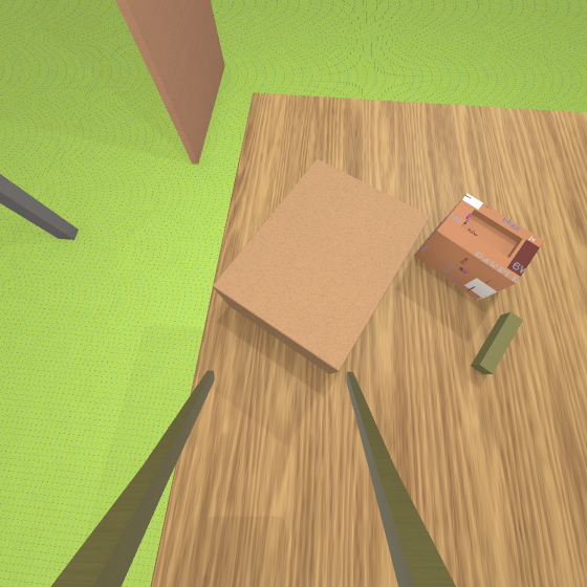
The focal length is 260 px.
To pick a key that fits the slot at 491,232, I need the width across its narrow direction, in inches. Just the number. 1
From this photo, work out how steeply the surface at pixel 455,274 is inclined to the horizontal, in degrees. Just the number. 90
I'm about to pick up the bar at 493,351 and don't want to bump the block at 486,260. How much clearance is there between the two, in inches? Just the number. 1
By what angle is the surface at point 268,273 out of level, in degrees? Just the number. 0
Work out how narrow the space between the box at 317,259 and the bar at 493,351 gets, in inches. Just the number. 5
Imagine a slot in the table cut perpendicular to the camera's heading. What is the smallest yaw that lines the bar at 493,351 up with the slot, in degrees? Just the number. 50
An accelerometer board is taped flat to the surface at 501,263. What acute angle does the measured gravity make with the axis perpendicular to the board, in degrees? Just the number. 0
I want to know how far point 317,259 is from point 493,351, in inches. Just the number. 8
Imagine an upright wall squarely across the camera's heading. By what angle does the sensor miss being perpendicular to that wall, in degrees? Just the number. 19
